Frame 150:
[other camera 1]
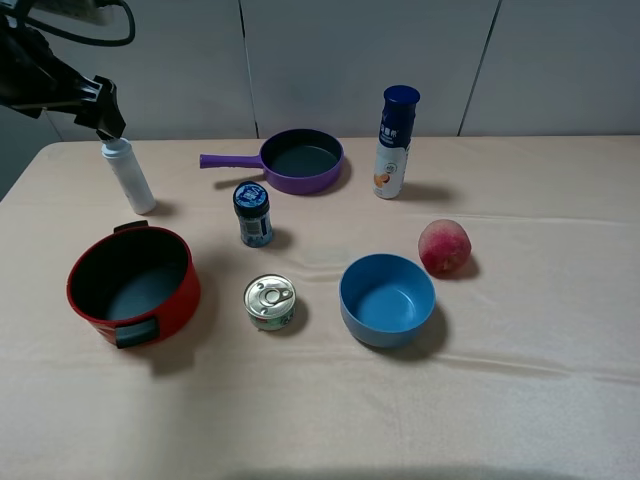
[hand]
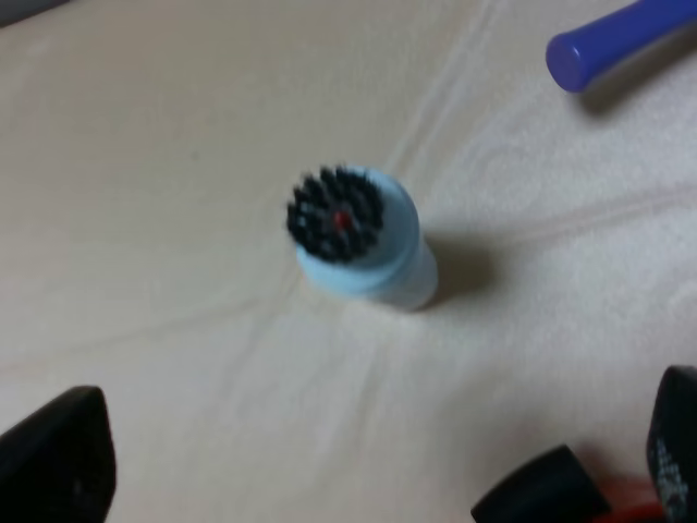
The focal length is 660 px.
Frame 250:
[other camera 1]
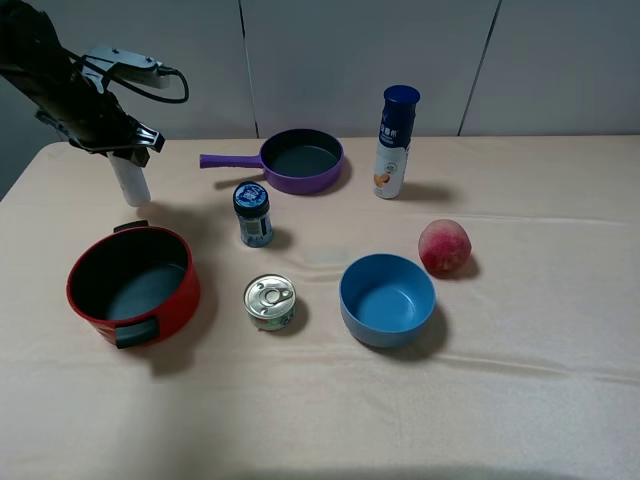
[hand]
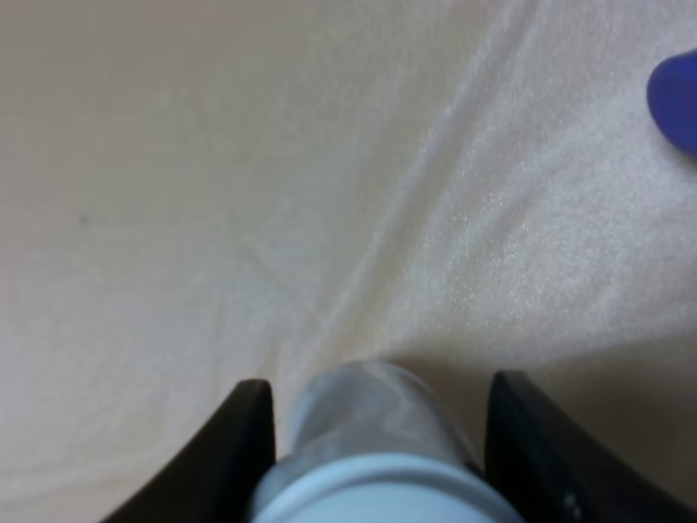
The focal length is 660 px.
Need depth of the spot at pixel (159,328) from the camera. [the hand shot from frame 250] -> 8.7 inches
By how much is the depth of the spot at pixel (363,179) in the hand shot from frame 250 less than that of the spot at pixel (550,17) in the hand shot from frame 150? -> 4.2 inches
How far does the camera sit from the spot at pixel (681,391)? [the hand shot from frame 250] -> 8.0 inches
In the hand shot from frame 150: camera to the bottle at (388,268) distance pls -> 7.6 inches
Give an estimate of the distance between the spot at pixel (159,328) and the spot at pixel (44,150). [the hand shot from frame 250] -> 2.8 inches
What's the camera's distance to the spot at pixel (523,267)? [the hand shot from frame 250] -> 8.2 inches
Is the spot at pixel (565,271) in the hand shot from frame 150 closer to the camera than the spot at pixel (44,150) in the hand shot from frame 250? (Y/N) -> N
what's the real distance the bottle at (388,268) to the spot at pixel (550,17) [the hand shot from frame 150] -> 7.7 inches
